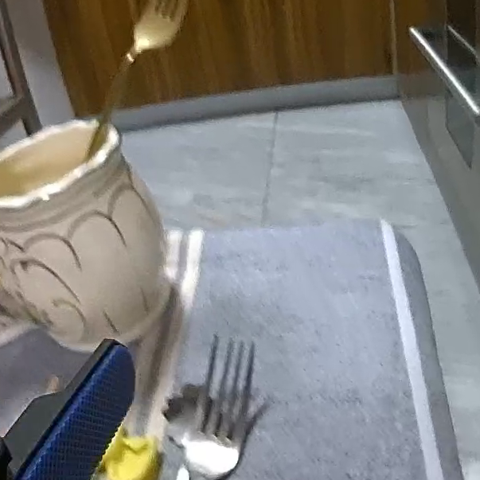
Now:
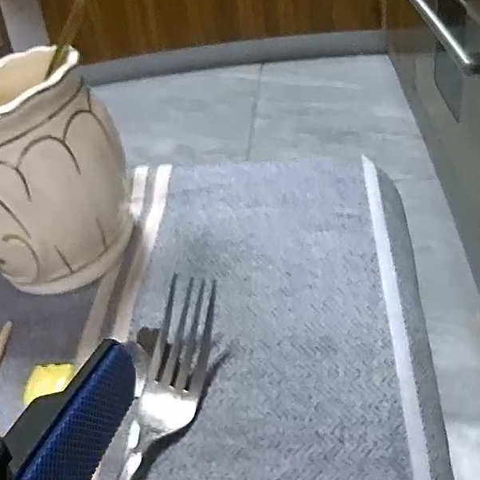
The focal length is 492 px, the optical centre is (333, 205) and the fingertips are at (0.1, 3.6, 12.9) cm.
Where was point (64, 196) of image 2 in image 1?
[111, 266]
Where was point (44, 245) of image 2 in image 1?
[92, 310]
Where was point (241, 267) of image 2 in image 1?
[274, 326]
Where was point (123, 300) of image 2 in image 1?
[165, 358]
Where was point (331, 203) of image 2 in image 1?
[354, 265]
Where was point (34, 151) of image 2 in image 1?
[83, 226]
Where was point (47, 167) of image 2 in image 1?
[95, 240]
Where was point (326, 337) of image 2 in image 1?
[353, 390]
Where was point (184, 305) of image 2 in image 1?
[224, 363]
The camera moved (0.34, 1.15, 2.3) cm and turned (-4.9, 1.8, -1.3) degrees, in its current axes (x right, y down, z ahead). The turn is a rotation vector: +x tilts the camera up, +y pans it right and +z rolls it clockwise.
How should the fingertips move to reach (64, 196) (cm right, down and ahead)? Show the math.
Match in image 1: (111, 266)
Lens distortion: too large to triangulate
Depth by eye ≈ 18.2 cm
Right of the camera ≈ -11.1 cm
Down from the camera ≈ -0.4 cm
From the fingertips = (right, down, depth) − fingertips = (-11.1, -0.4, 18.2) − (0.1, 3.6, 12.9) = (-11.2, -4.0, 5.3) cm
Between the fingers? no
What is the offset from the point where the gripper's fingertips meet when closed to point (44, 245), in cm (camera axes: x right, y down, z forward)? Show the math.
Match in image 1: (92, 310)
Lens distortion: too large to triangulate
Depth by eye ≈ 18.3 cm
Right of the camera ≈ -12.3 cm
Down from the camera ≈ 1.7 cm
From the fingertips = (right, down, depth) − fingertips = (-12.3, 1.7, 18.3) − (0.1, 3.6, 12.9) = (-12.4, -1.9, 5.4) cm
Between the fingers? no
